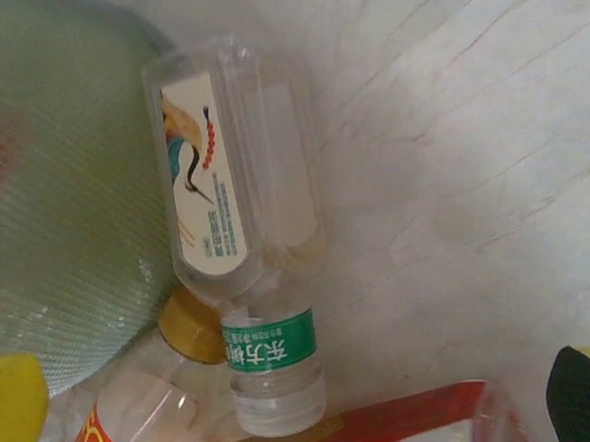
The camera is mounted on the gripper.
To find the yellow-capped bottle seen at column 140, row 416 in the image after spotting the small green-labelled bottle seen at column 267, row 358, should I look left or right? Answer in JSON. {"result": "left"}
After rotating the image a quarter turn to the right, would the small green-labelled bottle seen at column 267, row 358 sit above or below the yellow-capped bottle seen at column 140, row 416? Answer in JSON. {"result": "below"}
